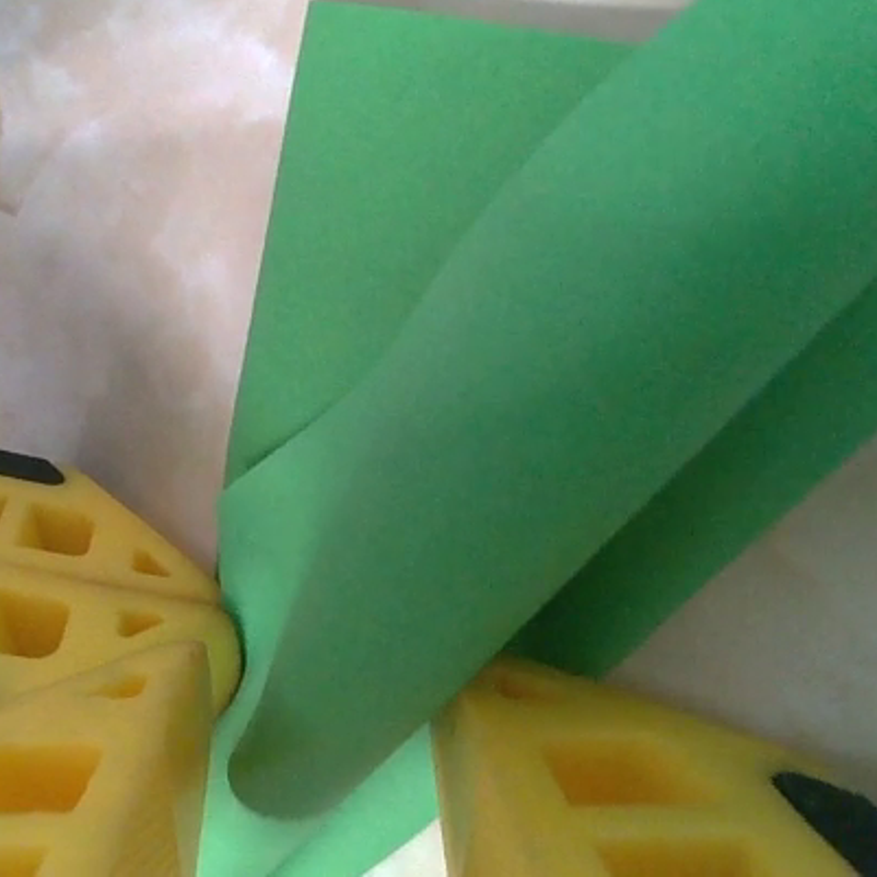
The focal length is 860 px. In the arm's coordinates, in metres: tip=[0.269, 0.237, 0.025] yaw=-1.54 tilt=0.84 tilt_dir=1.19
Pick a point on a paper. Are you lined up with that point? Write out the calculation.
Paper: pixel (602, 311)
Spot straight below the gripper: (323, 686)
Offset right in the picture: about 0.031 m
Offset up in the picture: about 0.043 m
Picture right, in the arm's axes = (cos(yaw), sin(yaw)) = (cos(-1.54), sin(-1.54)) = (0.031, -1.000)
Picture up, in the arm's axes = (-sin(yaw), cos(yaw)) = (1.000, 0.031)
Move = offset right * picture right + offset up * picture up = 0.031 * (0.031, -1.000) + 0.043 * (1.000, 0.031) = (0.044, -0.030) m
Goal = tip + move = (0.269, 0.237) + (0.044, -0.030) = (0.313, 0.207) m
Length of the move = sqrt(0.044^2 + (-0.030)^2) = 0.053 m
Lined up (within 0.02 m)? 0.053 >= 0.02, so no
